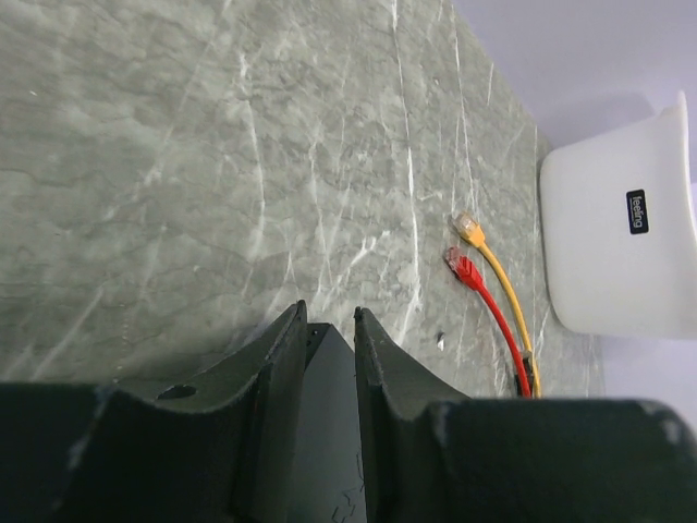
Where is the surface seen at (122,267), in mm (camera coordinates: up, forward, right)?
(-1, 127, -67)

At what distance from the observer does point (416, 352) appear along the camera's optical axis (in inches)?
9.95

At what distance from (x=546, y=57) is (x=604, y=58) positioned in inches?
2.45

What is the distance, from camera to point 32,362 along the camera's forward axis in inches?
4.21

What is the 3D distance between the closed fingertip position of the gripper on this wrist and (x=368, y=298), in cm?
7.4

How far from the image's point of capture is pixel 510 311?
1.253ft

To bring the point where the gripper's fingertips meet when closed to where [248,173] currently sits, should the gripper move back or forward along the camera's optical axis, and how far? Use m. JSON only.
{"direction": "forward", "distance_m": 0.020}

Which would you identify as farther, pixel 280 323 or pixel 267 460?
pixel 280 323

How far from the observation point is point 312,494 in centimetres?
14.9

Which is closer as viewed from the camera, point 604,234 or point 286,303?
point 286,303

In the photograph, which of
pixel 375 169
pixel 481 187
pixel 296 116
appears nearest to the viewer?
pixel 296 116

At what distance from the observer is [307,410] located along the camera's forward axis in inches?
6.13

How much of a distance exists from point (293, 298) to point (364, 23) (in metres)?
0.173

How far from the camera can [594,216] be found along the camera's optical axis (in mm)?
457

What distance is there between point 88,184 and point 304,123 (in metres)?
0.103

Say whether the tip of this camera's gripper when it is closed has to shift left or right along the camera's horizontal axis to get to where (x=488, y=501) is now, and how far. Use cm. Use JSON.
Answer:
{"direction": "right", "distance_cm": 1.6}

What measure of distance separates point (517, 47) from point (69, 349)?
46.0cm

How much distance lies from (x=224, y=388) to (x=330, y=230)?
133 mm

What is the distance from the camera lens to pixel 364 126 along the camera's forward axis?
0.774ft

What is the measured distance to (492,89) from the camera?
0.422m

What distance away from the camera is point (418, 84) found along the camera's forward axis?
29.5 cm

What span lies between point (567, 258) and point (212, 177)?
437 millimetres

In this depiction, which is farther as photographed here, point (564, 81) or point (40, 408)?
point (564, 81)

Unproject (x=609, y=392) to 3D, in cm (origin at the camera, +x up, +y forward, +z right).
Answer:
(-22.7, 74.4, 46.3)

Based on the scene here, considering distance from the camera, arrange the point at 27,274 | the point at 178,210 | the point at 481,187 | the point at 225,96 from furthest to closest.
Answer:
1. the point at 481,187
2. the point at 225,96
3. the point at 178,210
4. the point at 27,274

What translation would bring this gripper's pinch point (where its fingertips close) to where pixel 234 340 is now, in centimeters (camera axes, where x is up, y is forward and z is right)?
(-1.0, 0.6, -3.5)

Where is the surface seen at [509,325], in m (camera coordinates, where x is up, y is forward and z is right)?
(-0.054, 0.375, 0.143)
